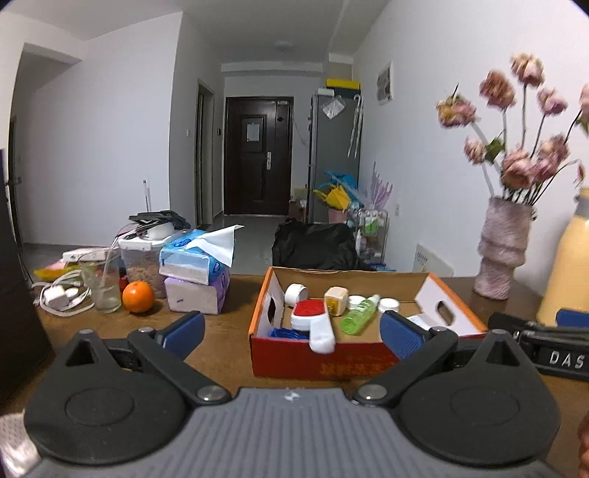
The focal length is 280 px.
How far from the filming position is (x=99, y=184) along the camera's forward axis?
2423 millimetres

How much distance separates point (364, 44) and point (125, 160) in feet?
9.670

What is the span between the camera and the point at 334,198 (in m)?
2.693

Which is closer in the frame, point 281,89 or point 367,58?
point 367,58

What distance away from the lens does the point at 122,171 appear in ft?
7.931

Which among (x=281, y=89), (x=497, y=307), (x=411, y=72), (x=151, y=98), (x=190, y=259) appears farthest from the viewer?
(x=281, y=89)

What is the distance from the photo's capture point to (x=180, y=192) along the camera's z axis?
289.0cm

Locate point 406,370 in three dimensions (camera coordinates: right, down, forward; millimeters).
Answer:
(32, 36, 68)

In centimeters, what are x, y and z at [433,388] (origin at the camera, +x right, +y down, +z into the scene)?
(3.5, 3.6, 5.6)

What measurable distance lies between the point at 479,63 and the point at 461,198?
0.654 metres

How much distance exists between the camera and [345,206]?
8.276 ft

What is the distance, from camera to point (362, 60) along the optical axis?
261.5 cm

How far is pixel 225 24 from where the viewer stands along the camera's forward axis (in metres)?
2.429

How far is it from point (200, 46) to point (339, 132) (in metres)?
2.177

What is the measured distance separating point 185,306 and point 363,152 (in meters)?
2.761

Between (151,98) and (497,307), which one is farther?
(151,98)

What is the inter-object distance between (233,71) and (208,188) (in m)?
2.108

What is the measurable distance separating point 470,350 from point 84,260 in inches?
22.60

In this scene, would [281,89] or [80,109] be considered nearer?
[80,109]

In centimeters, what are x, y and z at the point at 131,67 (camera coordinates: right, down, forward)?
(-171.5, -188.2, 208.9)

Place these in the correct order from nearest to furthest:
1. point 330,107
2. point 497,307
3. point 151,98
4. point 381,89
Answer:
point 497,307, point 381,89, point 151,98, point 330,107

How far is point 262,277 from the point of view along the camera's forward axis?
65.2cm

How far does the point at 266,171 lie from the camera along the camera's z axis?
4669 mm
